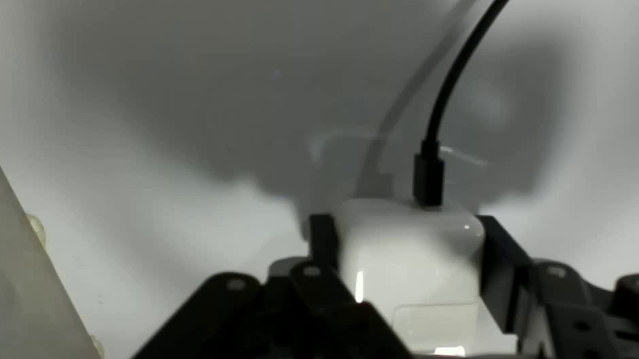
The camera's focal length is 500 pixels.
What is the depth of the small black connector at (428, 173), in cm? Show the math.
True size ~ 2.1 cm
Edge pixels: (427, 207), (430, 141)
Size in the image = sqrt((430 - 427)**2 + (207 - 141)**2) = 66 px
Distance from the camera = focal length * true size / size in the image = 500 * 2.1 / 66 = 15.9 cm
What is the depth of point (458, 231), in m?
0.147
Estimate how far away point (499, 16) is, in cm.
16.3
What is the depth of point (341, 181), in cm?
17.8
